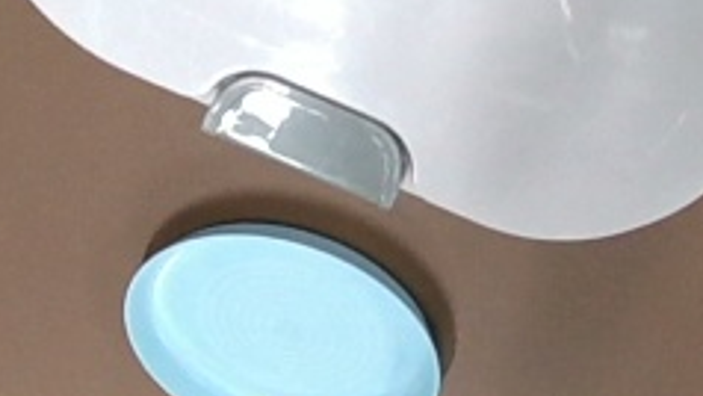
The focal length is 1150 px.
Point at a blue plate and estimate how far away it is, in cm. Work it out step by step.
Location: (270, 329)
Opposite edges: (130, 286), (439, 389)
Size in the image = √((439 − 130)² + (389 − 286)²) = 326 px
True size ≈ 18.5 cm
Depth = focal length × true size ÷ size in the image = 1150 × 18.5 ÷ 326 = 65.3 cm
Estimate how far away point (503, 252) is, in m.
0.59
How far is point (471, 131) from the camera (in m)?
0.35
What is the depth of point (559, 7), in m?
0.31
